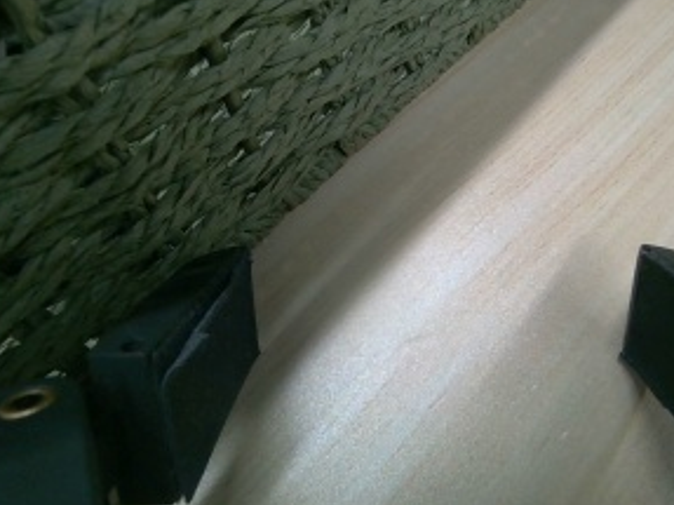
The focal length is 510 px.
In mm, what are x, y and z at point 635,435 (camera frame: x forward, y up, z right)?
(91, -35, 57)

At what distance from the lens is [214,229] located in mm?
92

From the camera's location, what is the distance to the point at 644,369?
0.084 m

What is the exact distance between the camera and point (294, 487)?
0.094 m

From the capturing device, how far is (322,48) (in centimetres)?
9.6

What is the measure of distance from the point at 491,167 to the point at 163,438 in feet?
0.306

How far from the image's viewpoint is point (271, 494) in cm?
9.4

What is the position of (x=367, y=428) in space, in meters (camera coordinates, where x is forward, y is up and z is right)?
(0.097, -0.033, 0.006)

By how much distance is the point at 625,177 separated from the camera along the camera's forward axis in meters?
0.117

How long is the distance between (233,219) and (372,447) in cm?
5.0

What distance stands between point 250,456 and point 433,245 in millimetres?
57

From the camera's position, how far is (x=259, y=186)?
0.106m

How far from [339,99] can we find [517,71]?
2.35 inches

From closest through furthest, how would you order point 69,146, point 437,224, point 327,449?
point 69,146 → point 327,449 → point 437,224

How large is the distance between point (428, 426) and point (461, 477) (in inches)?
0.42

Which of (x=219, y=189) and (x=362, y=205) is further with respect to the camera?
(x=362, y=205)

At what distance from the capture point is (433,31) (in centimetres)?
12.1

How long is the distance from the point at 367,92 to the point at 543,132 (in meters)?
0.048

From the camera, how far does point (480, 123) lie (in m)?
0.130

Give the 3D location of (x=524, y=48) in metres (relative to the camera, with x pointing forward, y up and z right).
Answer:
(0.141, 0.059, 0.054)

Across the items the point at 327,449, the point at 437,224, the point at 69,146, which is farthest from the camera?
the point at 437,224

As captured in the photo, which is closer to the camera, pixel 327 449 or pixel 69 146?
pixel 69 146

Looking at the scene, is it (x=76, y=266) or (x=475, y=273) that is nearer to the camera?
(x=76, y=266)
